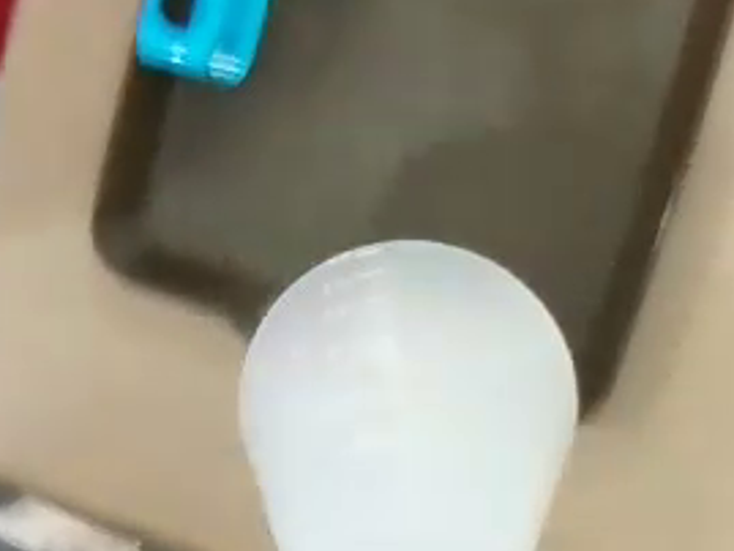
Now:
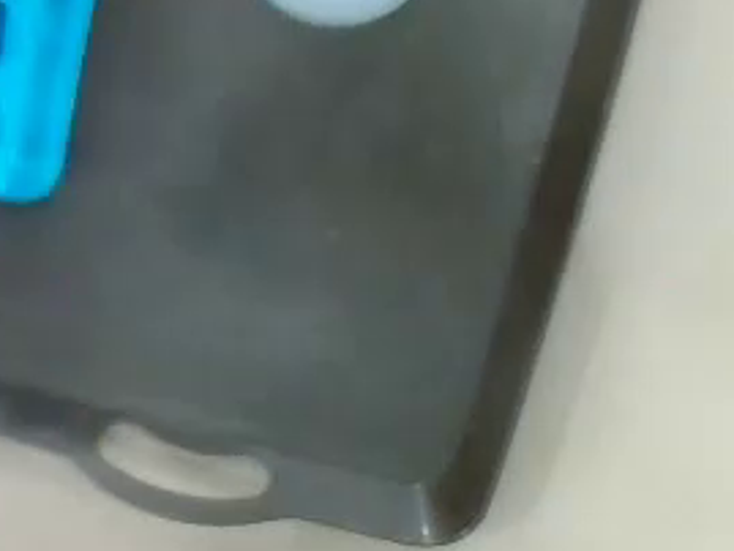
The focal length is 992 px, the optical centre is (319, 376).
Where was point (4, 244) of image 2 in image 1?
[190, 131]
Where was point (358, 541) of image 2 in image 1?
hidden
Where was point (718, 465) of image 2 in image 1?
out of view
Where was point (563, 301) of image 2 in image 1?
[690, 206]
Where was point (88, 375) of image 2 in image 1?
[259, 253]
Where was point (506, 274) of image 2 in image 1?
[639, 177]
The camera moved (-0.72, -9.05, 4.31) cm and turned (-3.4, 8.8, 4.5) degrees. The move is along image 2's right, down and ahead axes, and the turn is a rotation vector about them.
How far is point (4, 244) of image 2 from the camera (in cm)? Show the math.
In image 1: (190, 131)
Lens distortion: too large to triangulate
Depth by eye ≈ 45.5 cm
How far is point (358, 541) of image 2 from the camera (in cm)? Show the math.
In image 1: hidden, so can't triangulate
Depth by eye ≈ 49.1 cm
